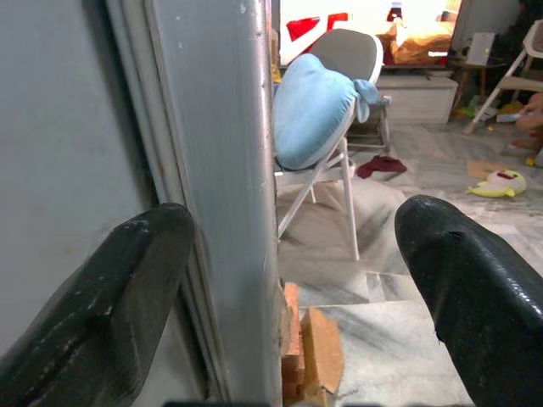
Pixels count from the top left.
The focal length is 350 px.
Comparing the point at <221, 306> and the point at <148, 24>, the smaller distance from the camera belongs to the point at <148, 24>.
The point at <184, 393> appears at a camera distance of 16.5 centimeters.
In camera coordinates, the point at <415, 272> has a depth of 9.0 centimeters.
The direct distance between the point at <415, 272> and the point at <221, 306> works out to 7.2 centimeters.
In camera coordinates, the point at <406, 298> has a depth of 108.2 centimeters.
